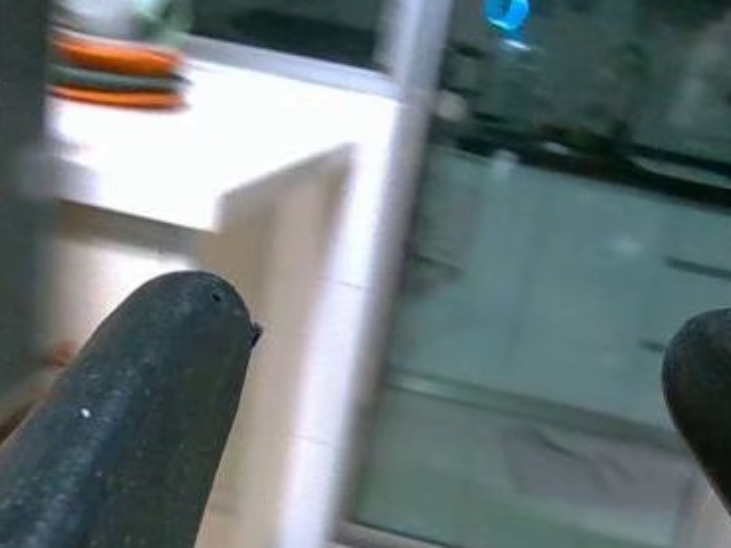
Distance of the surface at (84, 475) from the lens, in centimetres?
I'd say 6.2 cm.
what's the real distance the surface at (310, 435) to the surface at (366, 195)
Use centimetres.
My estimate is 35.8 cm.
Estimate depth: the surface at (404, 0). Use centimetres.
About 103.6 cm.
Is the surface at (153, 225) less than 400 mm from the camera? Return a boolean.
false
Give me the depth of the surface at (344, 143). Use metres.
The surface at (344, 143) sits about 0.991 m away.
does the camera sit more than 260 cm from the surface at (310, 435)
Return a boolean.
false
